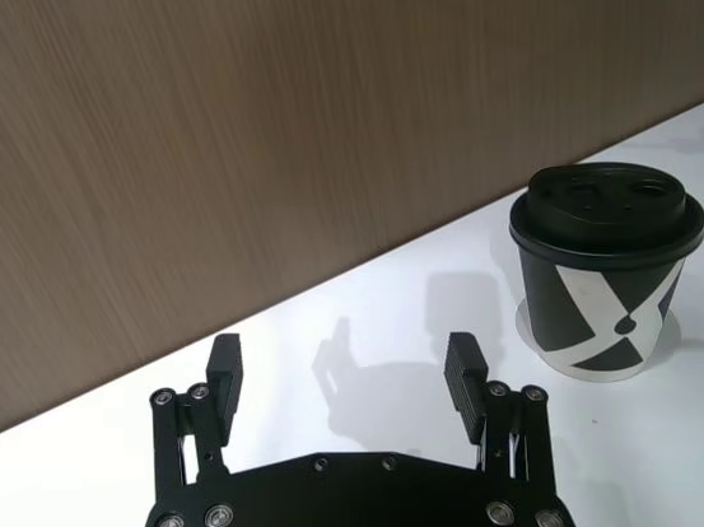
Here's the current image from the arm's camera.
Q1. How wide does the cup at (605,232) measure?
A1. I'd estimate 0.083m.

